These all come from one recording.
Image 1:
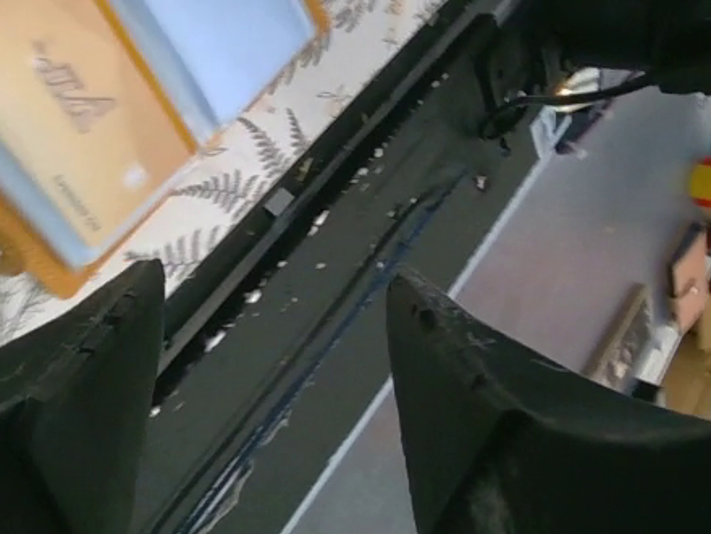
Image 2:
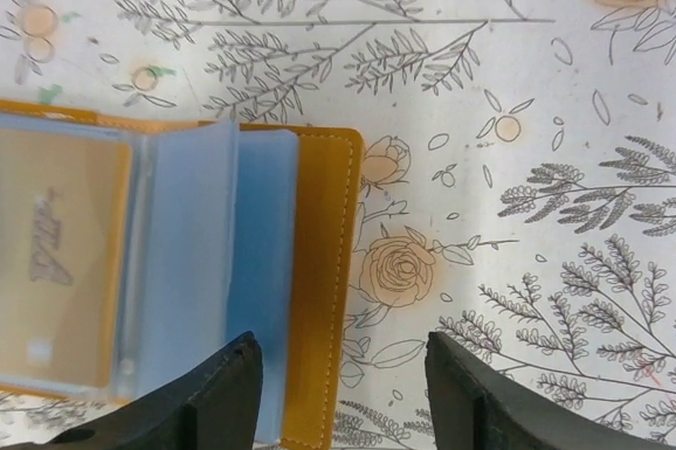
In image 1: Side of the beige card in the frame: left.
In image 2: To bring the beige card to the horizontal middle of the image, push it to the right.
